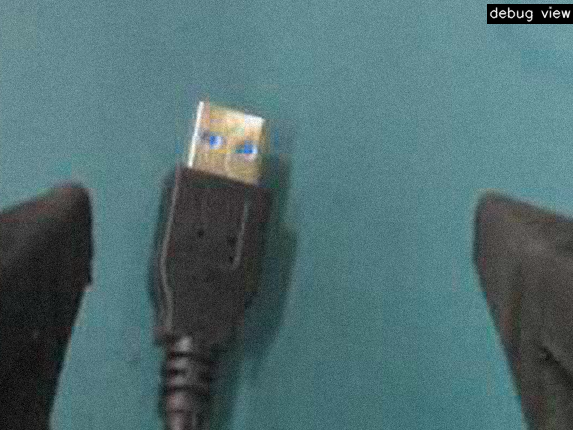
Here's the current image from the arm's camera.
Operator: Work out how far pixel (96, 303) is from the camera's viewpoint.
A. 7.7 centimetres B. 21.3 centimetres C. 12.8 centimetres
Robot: B.
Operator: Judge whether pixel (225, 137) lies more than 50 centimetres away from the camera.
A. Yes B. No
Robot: B.
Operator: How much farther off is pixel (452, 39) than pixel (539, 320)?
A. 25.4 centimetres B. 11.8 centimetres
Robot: B.
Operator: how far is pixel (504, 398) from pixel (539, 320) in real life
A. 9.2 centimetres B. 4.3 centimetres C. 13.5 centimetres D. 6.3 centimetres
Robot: A.
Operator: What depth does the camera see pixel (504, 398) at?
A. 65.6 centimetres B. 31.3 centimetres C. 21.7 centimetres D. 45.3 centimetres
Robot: C.
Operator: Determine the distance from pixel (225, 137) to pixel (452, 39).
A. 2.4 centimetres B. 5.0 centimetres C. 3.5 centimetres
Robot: B.
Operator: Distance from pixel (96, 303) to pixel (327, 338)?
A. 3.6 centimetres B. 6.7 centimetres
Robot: A.
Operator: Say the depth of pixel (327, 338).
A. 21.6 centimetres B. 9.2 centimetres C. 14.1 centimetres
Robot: A.
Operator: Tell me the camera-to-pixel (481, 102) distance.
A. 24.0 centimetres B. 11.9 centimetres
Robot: A.
